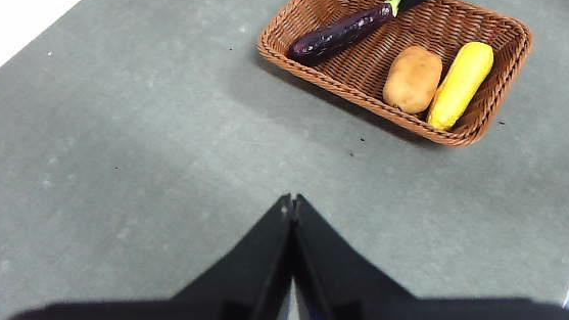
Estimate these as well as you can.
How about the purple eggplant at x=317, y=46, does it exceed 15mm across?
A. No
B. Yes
B

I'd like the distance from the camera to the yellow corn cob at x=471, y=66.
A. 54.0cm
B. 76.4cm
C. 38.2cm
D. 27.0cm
A

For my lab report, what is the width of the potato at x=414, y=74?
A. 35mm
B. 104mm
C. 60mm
C

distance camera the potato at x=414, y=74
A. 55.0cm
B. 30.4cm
A

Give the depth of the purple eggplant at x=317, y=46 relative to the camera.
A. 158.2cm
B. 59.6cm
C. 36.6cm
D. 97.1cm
B

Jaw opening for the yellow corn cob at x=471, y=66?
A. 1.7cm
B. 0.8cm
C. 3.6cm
C

